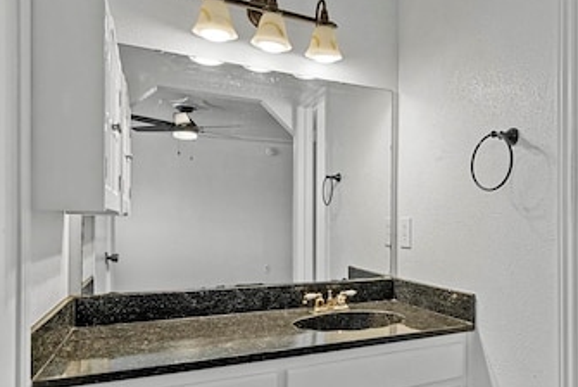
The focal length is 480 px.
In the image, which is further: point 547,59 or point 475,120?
point 475,120

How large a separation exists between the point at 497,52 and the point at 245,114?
3.48 ft

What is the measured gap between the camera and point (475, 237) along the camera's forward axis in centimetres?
167

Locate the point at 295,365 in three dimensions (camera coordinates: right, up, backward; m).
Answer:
(0.03, -0.52, -1.44)

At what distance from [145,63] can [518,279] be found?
1.59 meters

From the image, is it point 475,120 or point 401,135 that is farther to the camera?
point 401,135

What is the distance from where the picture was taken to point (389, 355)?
1.54 meters

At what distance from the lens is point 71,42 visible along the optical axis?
4.27 feet

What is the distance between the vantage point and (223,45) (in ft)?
6.83

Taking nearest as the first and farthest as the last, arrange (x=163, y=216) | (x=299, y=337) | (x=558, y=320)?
(x=558, y=320) → (x=299, y=337) → (x=163, y=216)

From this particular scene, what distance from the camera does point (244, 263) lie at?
81.2 inches

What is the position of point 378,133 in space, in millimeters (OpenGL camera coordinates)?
(446, 285, -2278)

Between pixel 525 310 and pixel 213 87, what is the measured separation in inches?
58.5

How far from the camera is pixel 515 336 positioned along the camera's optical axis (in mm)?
1443

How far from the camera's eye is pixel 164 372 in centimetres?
133

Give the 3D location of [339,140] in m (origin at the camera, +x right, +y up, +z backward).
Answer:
(0.25, 0.24, -2.24)

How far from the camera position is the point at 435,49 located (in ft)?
6.52

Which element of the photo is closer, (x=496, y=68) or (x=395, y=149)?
(x=496, y=68)

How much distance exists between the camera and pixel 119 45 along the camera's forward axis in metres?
1.95

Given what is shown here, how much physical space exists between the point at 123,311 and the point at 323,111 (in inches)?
45.8

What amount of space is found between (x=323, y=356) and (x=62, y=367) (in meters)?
0.70

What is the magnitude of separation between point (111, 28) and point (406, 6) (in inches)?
53.9

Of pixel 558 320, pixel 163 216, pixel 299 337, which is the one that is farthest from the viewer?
pixel 163 216
